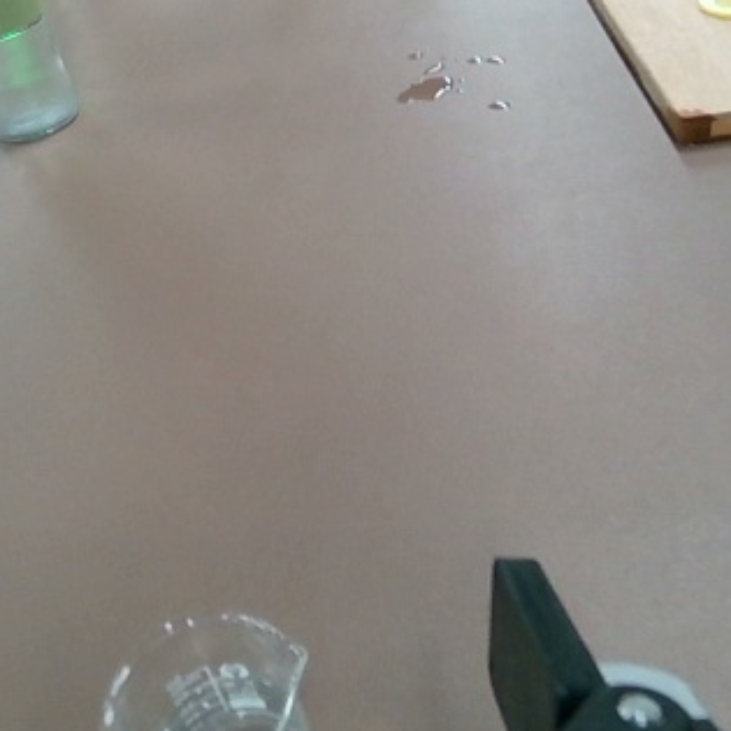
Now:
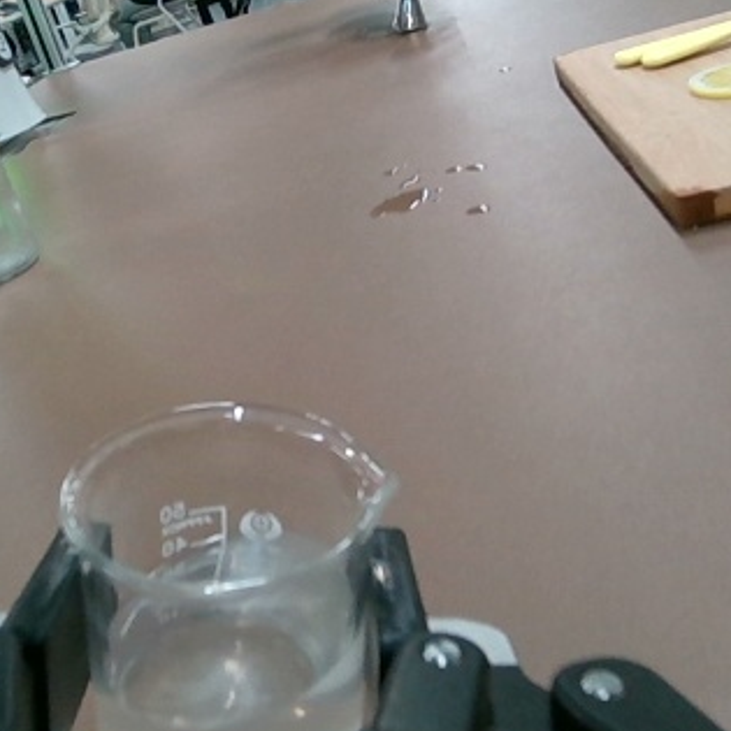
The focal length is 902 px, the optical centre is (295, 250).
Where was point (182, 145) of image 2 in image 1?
[203, 1]
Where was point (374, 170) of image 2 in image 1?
[399, 52]
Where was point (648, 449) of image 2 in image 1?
[641, 339]
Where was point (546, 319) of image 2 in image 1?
[561, 219]
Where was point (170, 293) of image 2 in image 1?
[217, 162]
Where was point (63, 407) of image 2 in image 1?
[135, 265]
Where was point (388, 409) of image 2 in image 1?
[428, 289]
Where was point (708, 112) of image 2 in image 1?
[714, 32]
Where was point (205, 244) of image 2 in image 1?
[243, 115]
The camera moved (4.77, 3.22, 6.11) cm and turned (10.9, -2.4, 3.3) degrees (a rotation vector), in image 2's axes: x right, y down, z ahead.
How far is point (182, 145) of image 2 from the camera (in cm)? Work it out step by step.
Match in image 1: (203, 1)
Lens distortion: small
With the camera's turn undone = (203, 1) rotated by (-10.9, 2.4, -3.3) degrees = (235, 183)
Parallax in x = 235 - 182 = 53 px
Pixels from centre = 235 - 295 = -60 px
Depth = (focal length * move right - pixels from centre * move ahead) / parallax = (902 * 4.77 - (-60) * 6.11) / 53 = (4302.54 - (-366.6)) / 53 = 4669.14 / 53 = 88.1 cm
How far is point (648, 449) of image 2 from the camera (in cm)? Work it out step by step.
Match in image 1: (641, 339)
Lens distortion: small
With the camera's turn undone = (641, 339) rotated by (-10.9, 2.4, -3.3) degrees = (709, 498)
Parallax in x = 709 - 648 = 61 px
Pixels from centre = 709 - 295 = 414 px
Depth = (focal length * move right - pixels from centre * move ahead) / parallax = (902 * 4.77 - 414 * 6.11) / 61 = (4302.54 - 2529.54) / 61 = 1773 / 61 = 29.1 cm
